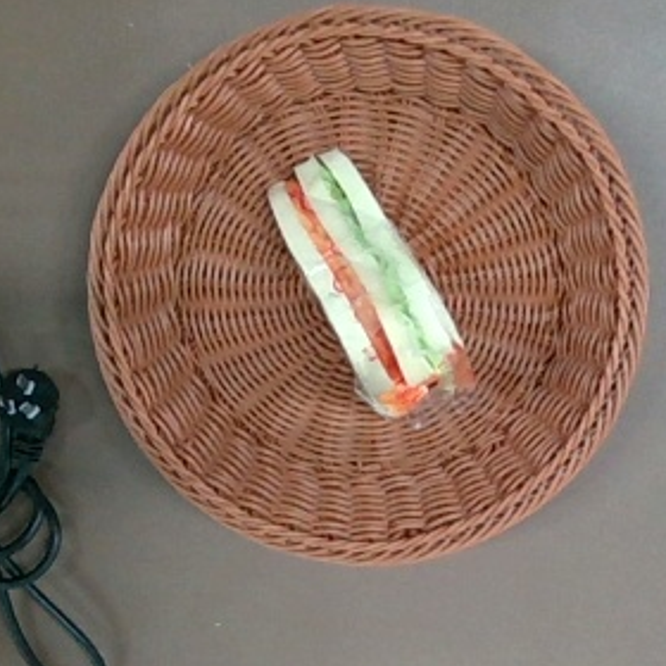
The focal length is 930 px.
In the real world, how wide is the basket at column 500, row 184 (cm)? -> 28.9 centimeters
